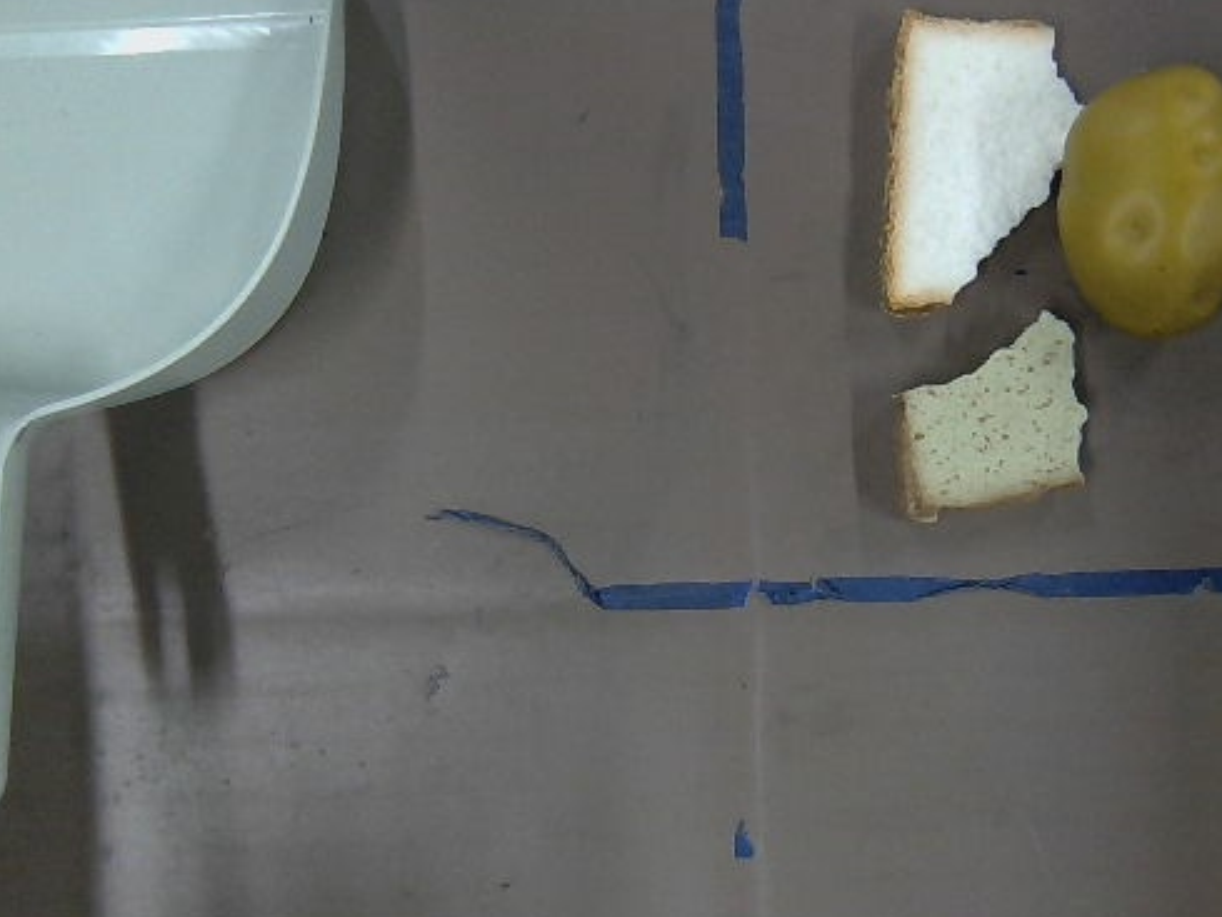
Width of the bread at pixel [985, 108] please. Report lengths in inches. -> 2.4 inches
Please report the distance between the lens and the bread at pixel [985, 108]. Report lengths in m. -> 0.423 meters
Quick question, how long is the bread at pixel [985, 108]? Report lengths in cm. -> 9.4 centimeters
